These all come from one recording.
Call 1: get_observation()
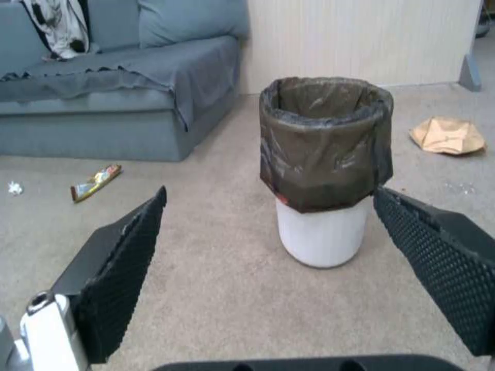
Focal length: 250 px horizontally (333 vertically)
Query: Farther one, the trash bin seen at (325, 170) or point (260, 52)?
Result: Point (260, 52).
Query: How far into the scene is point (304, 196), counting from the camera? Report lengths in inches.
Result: 19.4 inches.
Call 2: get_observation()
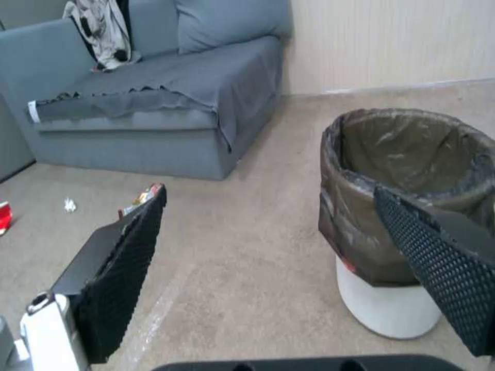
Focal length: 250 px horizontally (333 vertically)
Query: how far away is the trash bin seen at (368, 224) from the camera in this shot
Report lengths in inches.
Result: 15.5 inches.
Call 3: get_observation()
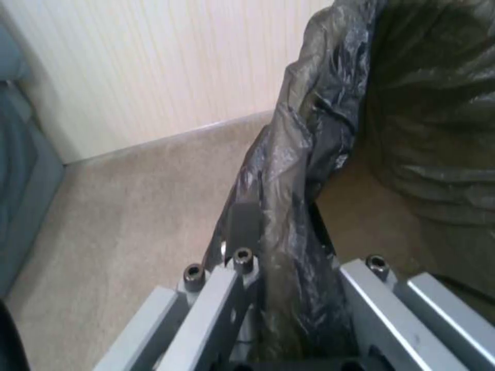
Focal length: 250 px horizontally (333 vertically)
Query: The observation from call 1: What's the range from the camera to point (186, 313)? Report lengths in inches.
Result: 19.5 inches.
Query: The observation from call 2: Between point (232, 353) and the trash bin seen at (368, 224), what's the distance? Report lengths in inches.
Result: 12.9 inches.
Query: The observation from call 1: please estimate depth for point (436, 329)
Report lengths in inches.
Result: 16.1 inches.
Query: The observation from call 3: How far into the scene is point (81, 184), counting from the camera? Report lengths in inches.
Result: 32.7 inches.
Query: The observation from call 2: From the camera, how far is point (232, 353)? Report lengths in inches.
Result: 20.4 inches.
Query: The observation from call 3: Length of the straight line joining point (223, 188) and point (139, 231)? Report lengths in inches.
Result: 9.7 inches.
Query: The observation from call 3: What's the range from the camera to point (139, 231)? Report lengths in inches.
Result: 27.2 inches.
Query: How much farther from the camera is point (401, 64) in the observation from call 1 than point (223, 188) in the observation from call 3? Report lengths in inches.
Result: 27.8 inches.
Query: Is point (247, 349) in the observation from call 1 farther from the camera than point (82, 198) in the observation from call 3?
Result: No.
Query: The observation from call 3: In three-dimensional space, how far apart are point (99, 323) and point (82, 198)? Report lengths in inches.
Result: 14.2 inches.
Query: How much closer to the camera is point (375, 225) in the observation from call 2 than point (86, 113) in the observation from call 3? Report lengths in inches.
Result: 16.4 inches.
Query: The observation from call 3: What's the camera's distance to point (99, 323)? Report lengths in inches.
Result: 22.0 inches.
